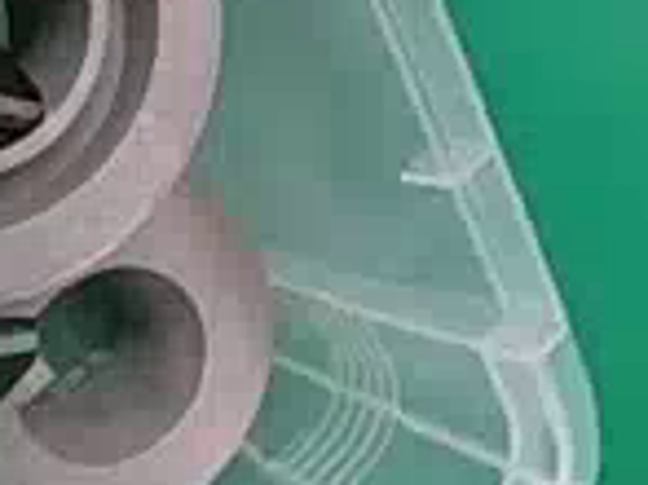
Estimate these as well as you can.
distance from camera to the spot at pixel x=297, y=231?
24 centimeters
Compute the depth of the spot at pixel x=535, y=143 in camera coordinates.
41 centimeters
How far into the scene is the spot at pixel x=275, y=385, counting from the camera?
29 centimeters
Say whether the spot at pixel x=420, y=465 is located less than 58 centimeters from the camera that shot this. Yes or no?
Yes
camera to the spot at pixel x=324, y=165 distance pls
21 centimeters
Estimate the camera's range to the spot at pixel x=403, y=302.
23 centimeters
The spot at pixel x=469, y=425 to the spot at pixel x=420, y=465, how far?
2 centimeters
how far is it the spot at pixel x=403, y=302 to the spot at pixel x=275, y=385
8 centimeters
